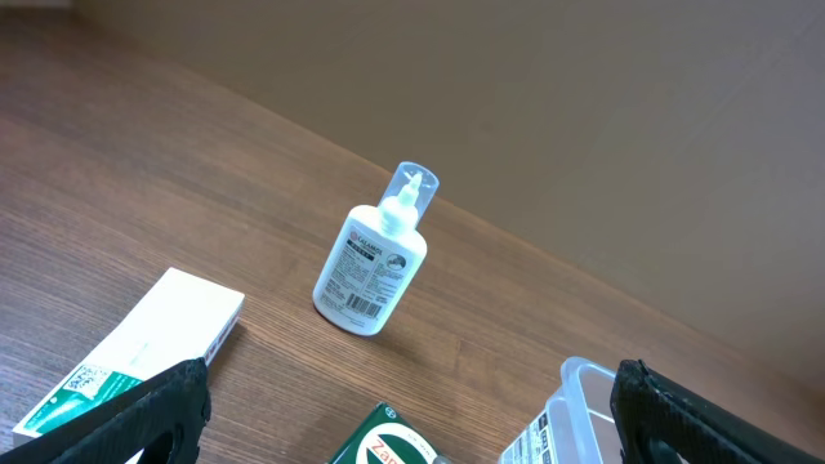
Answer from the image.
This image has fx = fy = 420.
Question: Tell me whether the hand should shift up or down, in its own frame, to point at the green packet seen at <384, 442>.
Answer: down

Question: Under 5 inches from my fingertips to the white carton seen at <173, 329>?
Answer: No

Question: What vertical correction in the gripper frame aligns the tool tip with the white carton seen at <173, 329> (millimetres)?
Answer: down 81

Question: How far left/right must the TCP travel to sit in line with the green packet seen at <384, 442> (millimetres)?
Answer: left 16

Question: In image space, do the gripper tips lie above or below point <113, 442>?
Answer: Above

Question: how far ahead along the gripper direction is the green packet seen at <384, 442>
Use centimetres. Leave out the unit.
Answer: 9.1

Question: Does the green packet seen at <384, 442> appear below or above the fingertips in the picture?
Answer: Below

